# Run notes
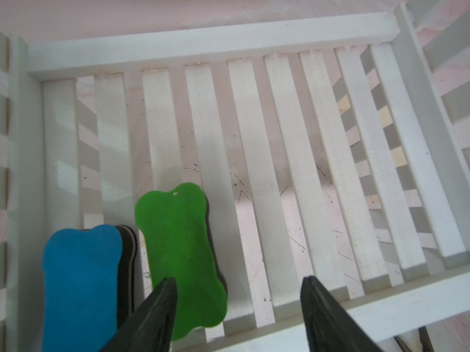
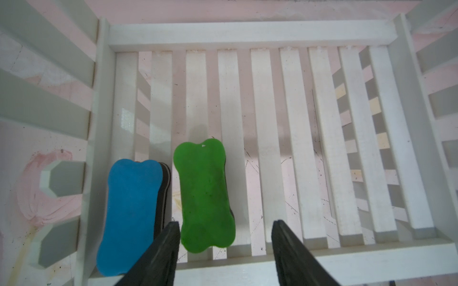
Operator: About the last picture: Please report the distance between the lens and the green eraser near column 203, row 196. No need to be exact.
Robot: 112 millimeters.
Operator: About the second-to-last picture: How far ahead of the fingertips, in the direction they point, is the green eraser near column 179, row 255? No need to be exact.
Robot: 14 millimeters.
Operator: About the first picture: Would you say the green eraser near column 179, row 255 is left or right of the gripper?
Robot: Left.
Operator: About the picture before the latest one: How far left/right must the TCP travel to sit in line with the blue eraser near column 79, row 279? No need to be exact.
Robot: 79 millimeters to the left.
